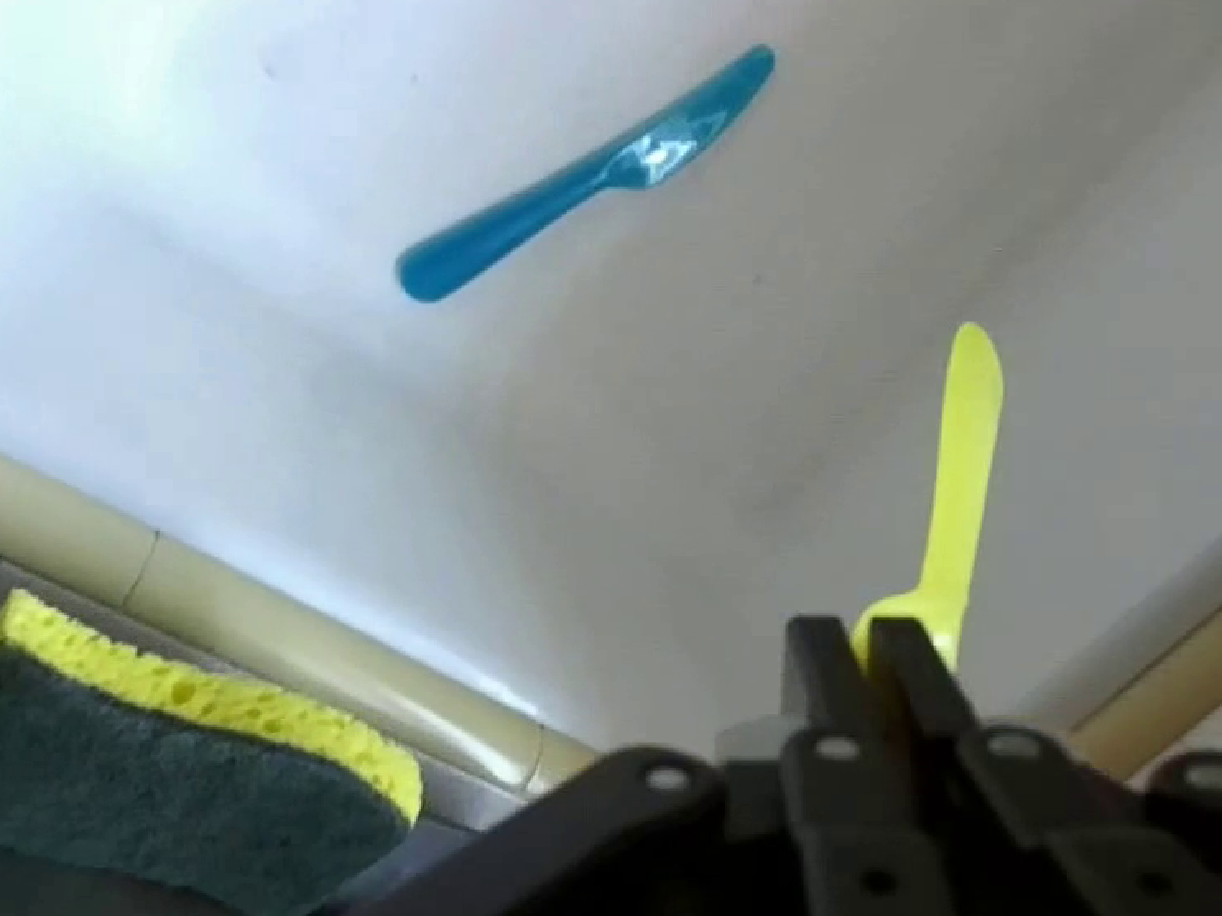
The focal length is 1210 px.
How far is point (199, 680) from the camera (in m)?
0.31
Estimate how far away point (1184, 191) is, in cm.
52.6
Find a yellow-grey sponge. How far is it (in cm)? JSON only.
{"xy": [150, 767], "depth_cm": 30.1}
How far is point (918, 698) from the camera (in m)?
0.14
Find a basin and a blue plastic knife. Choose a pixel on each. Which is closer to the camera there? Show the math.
Basin: pixel (556, 472), depth ≈ 55.8 cm
Blue plastic knife: pixel (589, 176), depth ≈ 48.9 cm
Depths: 48.9 < 55.8
Closer: blue plastic knife
